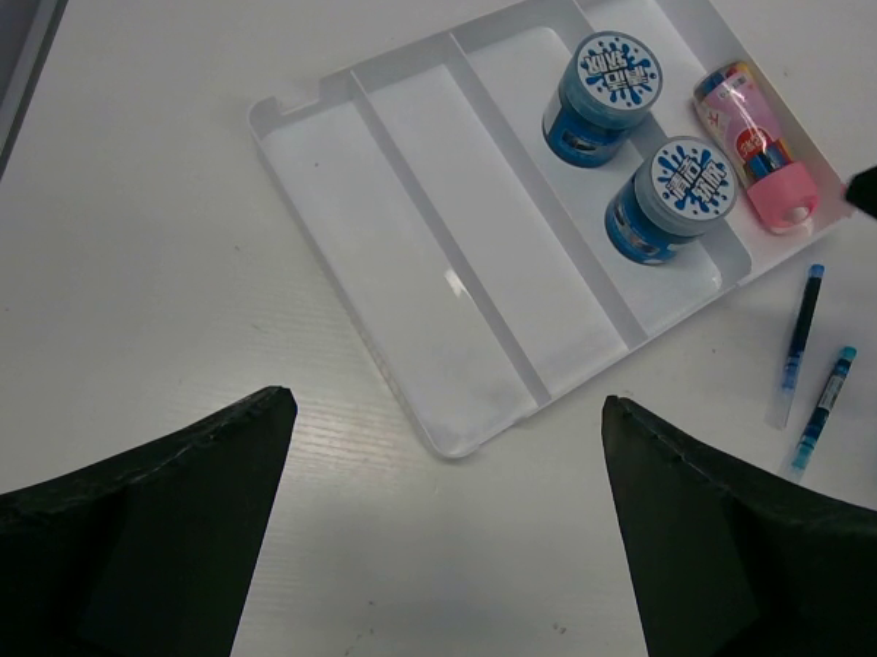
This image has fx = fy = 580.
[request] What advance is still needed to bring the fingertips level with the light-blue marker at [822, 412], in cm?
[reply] 14.7 centimetres.
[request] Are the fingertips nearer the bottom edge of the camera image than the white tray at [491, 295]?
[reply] Yes.
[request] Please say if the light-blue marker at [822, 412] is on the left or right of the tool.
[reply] Right.
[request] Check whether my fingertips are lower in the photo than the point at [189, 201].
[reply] Yes.
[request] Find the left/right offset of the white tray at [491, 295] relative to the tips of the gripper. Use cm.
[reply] Right 2.1 centimetres.
